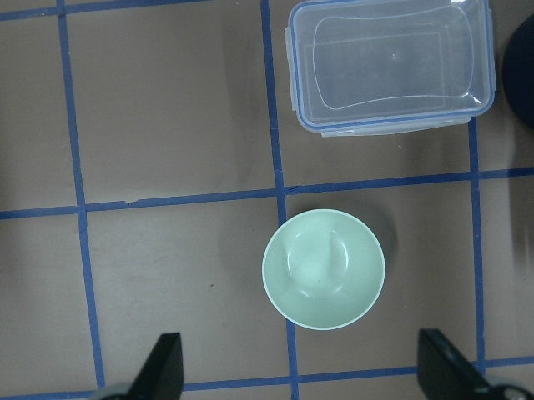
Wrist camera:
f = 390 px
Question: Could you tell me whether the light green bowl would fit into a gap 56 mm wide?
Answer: No

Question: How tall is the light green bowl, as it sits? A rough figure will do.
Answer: Roughly 51 mm

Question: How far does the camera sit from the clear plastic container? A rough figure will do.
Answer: Roughly 395 mm

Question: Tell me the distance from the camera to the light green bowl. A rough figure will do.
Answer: Roughly 475 mm

